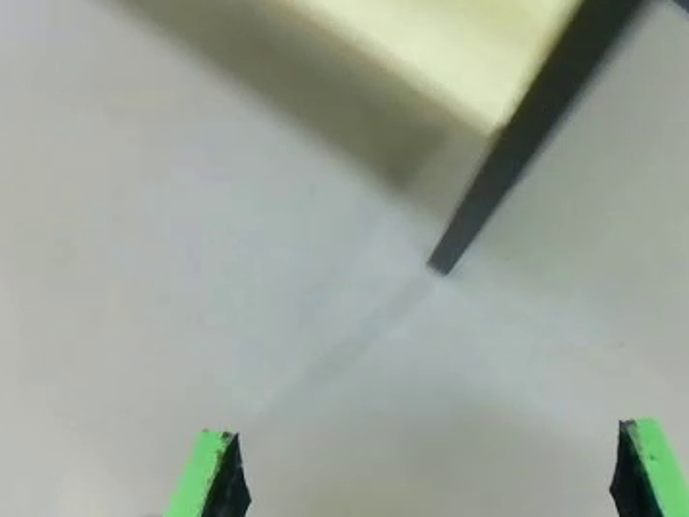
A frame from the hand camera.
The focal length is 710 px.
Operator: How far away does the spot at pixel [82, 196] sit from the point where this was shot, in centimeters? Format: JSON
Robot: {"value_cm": 34.9}
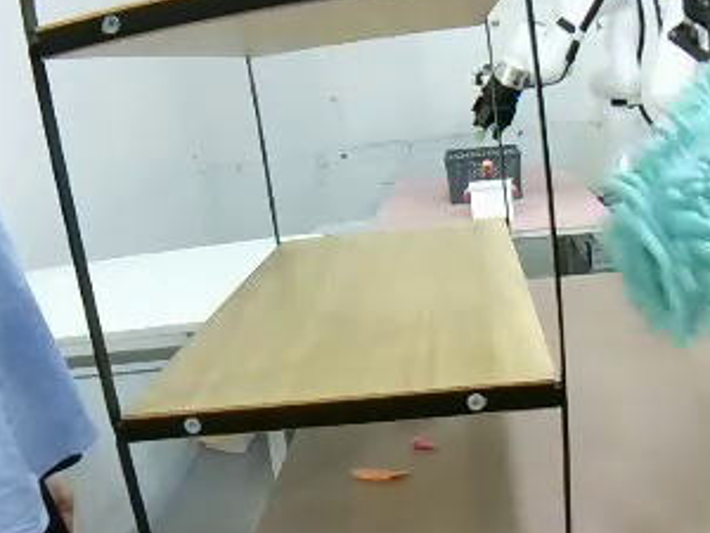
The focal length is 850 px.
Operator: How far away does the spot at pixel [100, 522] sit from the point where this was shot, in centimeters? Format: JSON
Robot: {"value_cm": 201.3}
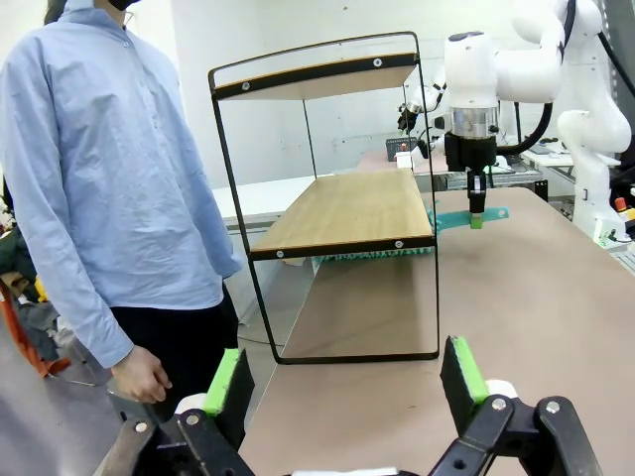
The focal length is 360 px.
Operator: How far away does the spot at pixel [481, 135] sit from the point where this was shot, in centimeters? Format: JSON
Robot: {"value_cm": 50.8}
